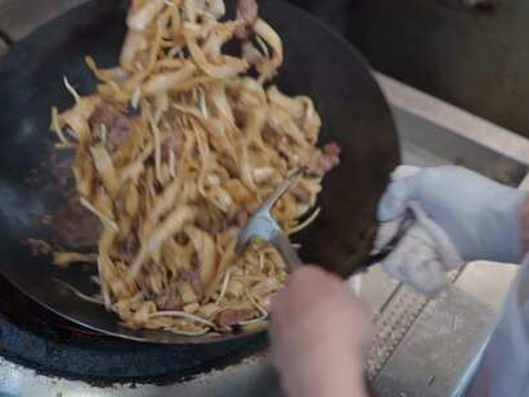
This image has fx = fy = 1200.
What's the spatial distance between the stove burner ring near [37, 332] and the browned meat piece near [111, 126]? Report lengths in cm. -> approximately 21.7 cm
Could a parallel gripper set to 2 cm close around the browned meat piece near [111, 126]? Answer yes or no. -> no
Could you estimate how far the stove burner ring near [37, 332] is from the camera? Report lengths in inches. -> approximately 46.4 in
